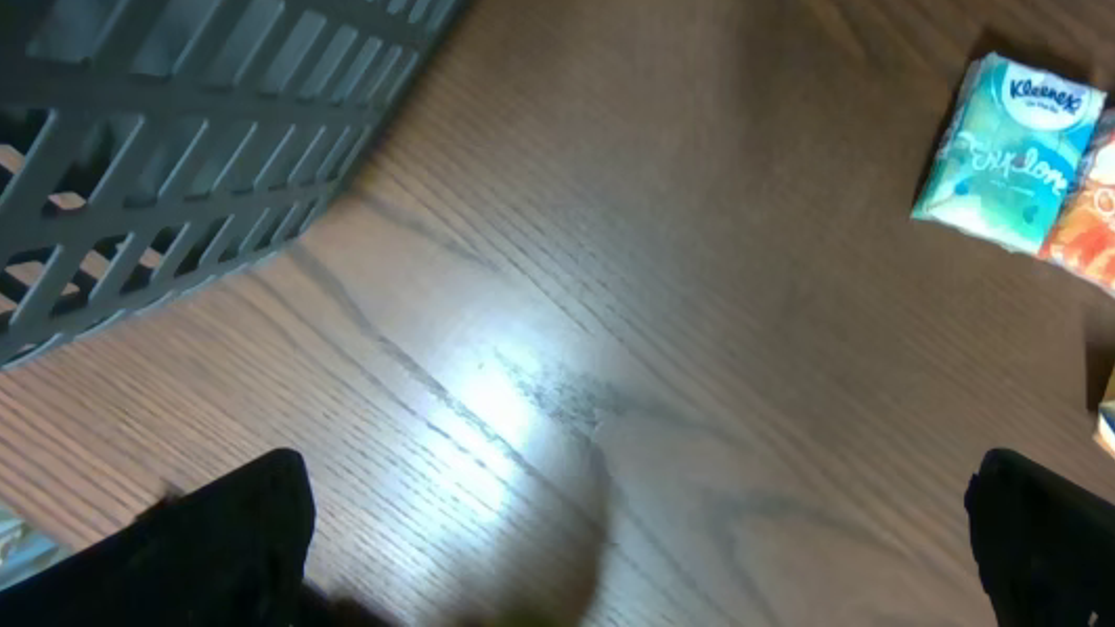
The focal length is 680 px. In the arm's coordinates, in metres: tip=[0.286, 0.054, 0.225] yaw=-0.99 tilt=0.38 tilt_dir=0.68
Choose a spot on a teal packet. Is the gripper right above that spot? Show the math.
Teal packet: pixel (1028, 114)
Where the gripper would land: (648, 284)
Error right in the picture ≈ 0.158 m
Error up in the picture ≈ 0.078 m
Picture right, in the arm's axes = (cos(yaw), sin(yaw)) = (cos(-0.99), sin(-0.99)) = (0.549, -0.836)
Picture up, in the arm's axes = (-sin(yaw), cos(yaw)) = (0.836, 0.549)
Move = error right · picture right + error up · picture up = 0.158 · (0.549, -0.836) + 0.078 · (0.836, 0.549) = (0.152, -0.089) m
Goal = tip + move = (0.286, 0.054) + (0.152, -0.089) = (0.438, -0.035) m
Distance to move = √(0.152² + (-0.089)²) = 0.176 m
Lined up (within 0.02 m)? 0.176 ≥ 0.02, so no
